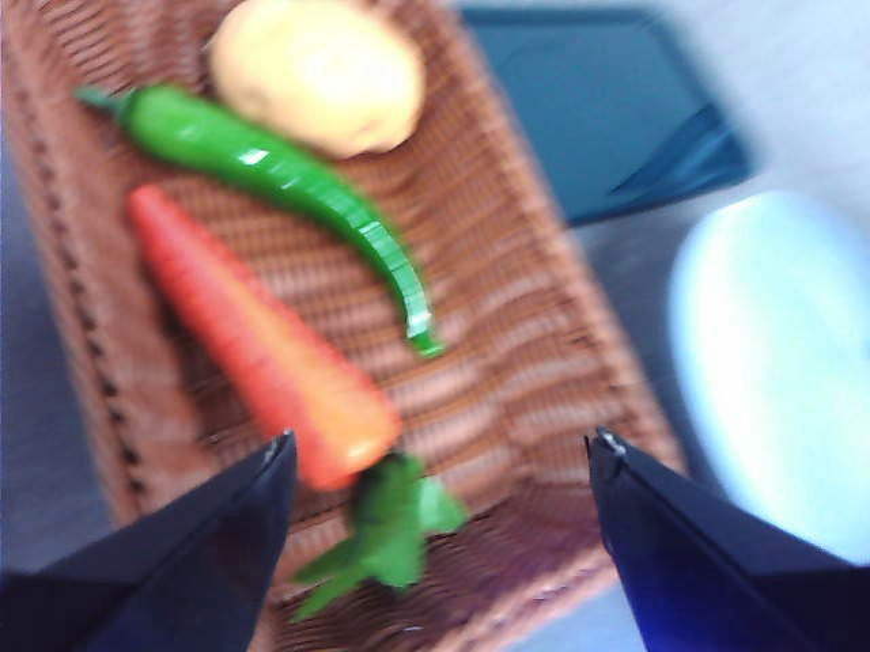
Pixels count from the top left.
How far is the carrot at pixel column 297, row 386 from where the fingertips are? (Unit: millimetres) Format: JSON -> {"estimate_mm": 115}
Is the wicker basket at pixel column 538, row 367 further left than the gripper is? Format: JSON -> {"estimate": false}
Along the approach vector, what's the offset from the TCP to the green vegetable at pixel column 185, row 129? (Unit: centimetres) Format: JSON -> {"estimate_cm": 15.2}
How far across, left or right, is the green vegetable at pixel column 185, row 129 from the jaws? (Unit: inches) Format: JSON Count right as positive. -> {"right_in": -4.1}
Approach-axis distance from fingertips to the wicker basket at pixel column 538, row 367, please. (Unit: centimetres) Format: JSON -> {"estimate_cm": 15.3}
